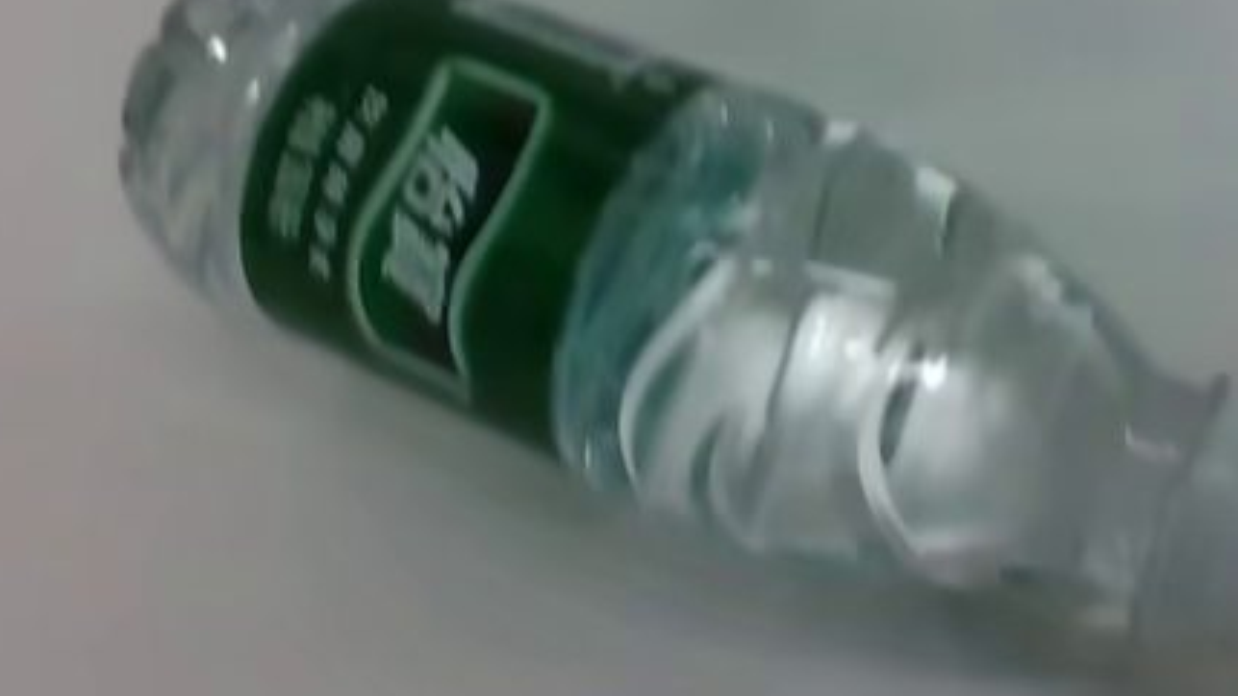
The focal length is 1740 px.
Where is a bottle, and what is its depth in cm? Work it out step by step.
Position in the image: (728, 293)
Edge pixels: (651, 509), (814, 111)
Size in pixels = sqrt((814 - 651)**2 + (509 - 111)**2) = 430 px
True size ~ 5.8 cm
Depth = focal length * true size / size in pixels = 1740 * 5.8 / 430 = 23.5 cm
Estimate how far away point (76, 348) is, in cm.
27.9
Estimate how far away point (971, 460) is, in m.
0.221
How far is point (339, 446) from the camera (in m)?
0.266
